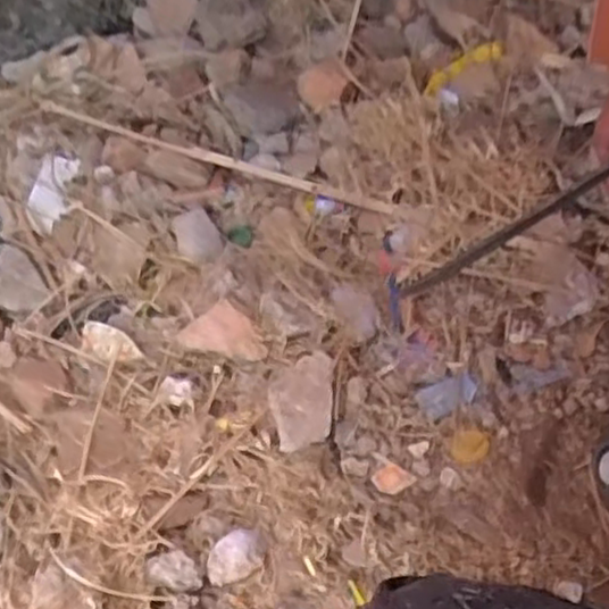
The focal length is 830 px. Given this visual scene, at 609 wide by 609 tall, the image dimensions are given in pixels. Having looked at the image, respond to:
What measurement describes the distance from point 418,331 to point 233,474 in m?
0.26

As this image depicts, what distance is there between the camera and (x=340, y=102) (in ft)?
3.70

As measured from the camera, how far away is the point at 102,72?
4.052 feet

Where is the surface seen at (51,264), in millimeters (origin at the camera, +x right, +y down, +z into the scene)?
(-307, -45, 1027)

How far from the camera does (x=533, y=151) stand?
1005 mm

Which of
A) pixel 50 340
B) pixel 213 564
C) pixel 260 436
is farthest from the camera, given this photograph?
pixel 50 340

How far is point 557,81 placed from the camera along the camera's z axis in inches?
44.12

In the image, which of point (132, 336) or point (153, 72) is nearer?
point (132, 336)

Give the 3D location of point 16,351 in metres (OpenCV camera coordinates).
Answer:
(-0.326, 0.055, 0.938)

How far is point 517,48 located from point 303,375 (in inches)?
23.99

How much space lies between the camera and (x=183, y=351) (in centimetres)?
90.6

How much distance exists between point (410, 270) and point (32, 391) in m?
0.43

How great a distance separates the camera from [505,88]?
113.3 centimetres

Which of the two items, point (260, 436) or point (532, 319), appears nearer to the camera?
point (260, 436)

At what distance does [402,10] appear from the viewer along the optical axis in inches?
50.96

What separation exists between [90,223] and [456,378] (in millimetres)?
490

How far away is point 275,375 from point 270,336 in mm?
46

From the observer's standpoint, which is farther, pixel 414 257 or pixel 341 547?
pixel 414 257

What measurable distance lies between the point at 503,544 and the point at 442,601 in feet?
1.55

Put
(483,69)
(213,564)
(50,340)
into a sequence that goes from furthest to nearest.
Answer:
(483,69) > (50,340) > (213,564)

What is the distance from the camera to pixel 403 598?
0.36m

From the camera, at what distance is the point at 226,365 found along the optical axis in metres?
0.91

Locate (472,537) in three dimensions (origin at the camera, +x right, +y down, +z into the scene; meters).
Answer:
(0.165, 0.229, 0.796)
